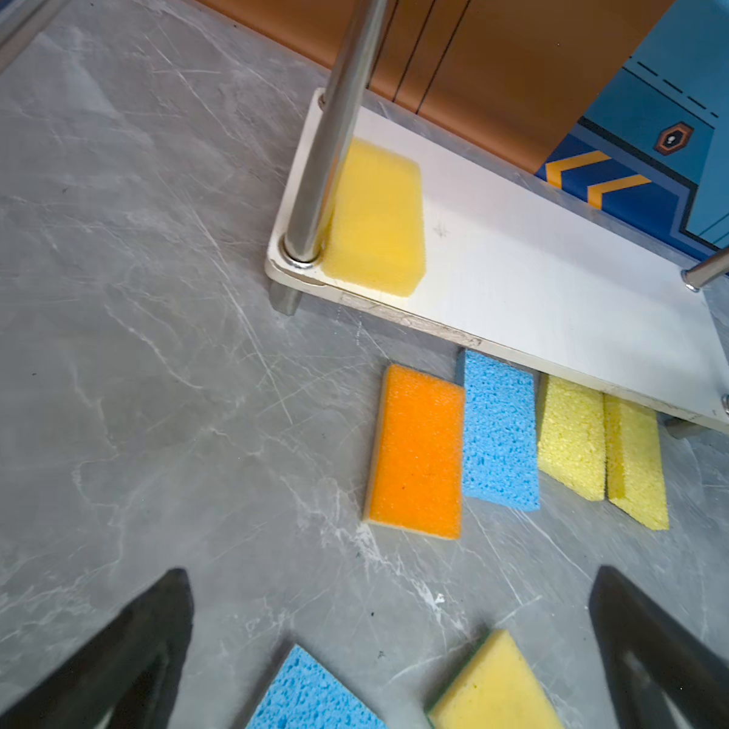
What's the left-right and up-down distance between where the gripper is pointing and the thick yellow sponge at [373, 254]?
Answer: You point straight at the thick yellow sponge at [373, 254] after moving 1.0cm left and 2.3cm up.
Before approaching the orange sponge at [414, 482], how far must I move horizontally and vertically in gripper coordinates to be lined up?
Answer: In the gripper's frame, pointing the fingers straight at the orange sponge at [414, 482] calls for a shift of 1.8cm right and 12.1cm down.
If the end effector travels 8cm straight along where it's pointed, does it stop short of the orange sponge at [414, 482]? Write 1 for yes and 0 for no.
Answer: 1
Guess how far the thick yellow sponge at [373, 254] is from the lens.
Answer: The thick yellow sponge at [373, 254] is at a depth of 27.7cm.
